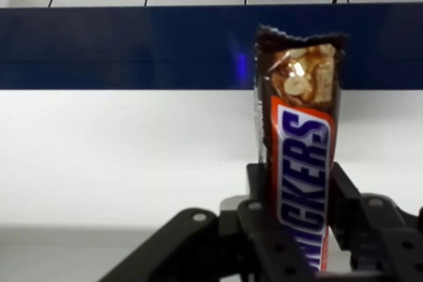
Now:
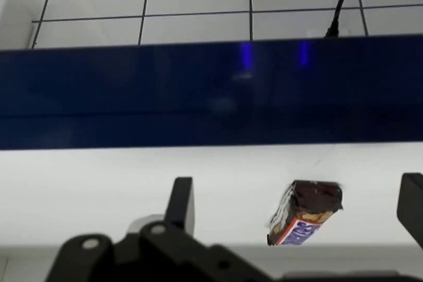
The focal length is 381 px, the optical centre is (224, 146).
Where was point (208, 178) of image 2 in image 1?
[184, 135]
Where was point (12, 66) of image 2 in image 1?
[3, 20]
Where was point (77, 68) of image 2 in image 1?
[64, 23]
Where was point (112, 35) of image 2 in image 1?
hidden
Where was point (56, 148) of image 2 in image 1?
[38, 89]
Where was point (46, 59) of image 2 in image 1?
[36, 15]
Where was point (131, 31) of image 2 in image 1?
hidden
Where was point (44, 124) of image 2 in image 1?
[28, 69]
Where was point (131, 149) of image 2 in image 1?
[109, 92]
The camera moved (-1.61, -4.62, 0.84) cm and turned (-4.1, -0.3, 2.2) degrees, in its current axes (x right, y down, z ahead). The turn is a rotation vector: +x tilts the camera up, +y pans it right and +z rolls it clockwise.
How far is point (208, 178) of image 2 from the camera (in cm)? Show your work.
In image 1: (184, 135)
Lens distortion: small
With the camera's turn undone = (184, 135) rotated by (4.1, 0.3, -2.2) degrees = (185, 109)
Parallax in y = 109 - 178 = -69 px
Pixels from centre = 109 - 146 = -37 px
Depth = (focal length * move down - pixels from centre * move ahead) / parallax = (381 * (-4.62) - (-37) * 0.84) / (-69) = (-1760.22 - (-31.08)) / (-69) = -1729.14 / (-69) = 25.1 cm
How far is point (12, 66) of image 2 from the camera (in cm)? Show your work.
In image 1: (3, 20)
Lens distortion: small
With the camera's turn undone = (3, 20) rotated by (4.1, 0.3, -2.2) degrees = (-5, -2)
Parallax in y = -2 - 66 = -68 px
Pixels from centre = -2 - 146 = -148 px
Depth = (focal length * move down - pixels from centre * move ahead) / parallax = (381 * (-4.62) - (-148) * 0.84) / (-68) = (-1760.22 - (-124.32)) / (-68) = -1635.9 / (-68) = 24.1 cm
